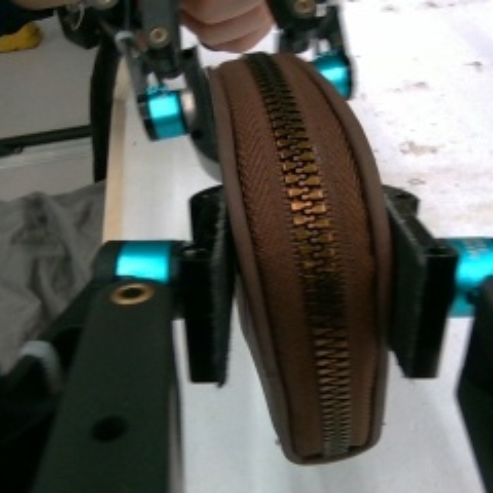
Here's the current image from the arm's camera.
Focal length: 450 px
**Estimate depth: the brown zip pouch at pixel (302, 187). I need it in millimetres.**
85 mm

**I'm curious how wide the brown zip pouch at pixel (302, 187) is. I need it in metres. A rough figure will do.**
0.03 m

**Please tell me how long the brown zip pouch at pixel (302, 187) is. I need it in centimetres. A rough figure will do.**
9 cm

